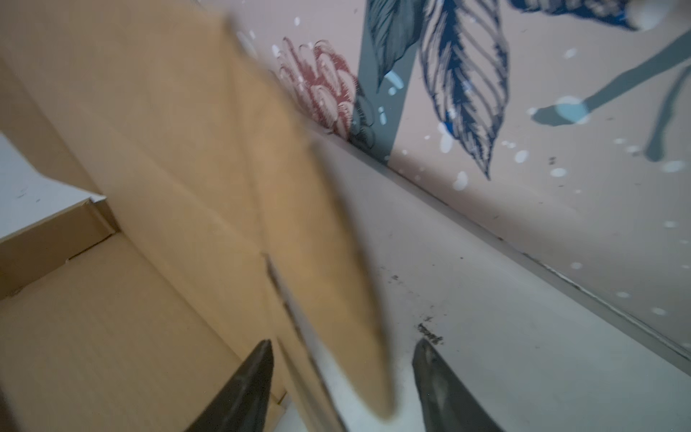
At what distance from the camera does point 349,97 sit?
394 mm

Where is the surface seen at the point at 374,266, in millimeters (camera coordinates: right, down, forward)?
(35, 60, 287)

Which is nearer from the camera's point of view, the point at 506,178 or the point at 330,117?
the point at 506,178

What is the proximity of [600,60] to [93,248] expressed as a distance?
0.528m

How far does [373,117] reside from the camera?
1.265 feet

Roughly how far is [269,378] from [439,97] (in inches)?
12.68

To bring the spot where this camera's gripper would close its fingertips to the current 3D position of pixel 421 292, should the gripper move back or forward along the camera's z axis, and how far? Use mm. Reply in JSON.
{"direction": "forward", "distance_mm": 177}

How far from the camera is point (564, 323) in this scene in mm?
260

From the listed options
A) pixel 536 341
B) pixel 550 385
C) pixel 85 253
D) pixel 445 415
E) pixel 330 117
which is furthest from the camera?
pixel 330 117

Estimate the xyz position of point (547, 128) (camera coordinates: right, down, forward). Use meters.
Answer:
(0.208, -0.080, 0.248)

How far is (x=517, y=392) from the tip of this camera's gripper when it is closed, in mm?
231

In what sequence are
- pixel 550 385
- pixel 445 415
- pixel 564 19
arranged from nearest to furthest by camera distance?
pixel 445 415
pixel 564 19
pixel 550 385

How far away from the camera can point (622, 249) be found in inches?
10.17

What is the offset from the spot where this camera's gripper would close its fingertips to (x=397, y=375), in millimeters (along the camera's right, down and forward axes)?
(51, 92, 132)

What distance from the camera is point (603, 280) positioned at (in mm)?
286

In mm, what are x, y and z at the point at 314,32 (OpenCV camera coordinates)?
(-46, -260, 375)

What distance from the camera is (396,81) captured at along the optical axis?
1.080 feet

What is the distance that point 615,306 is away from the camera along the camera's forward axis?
0.287 m

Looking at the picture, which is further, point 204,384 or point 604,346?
point 604,346

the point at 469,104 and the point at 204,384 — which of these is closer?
the point at 204,384

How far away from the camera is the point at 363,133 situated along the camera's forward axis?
41.4cm

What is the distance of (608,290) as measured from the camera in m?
0.287

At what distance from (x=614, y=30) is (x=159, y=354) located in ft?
1.498

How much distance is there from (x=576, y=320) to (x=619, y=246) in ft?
0.283

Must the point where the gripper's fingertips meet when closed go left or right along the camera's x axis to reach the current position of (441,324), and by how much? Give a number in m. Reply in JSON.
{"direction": "right", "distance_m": 0.102}

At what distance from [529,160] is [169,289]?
412 mm

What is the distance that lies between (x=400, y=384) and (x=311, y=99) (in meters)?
0.430
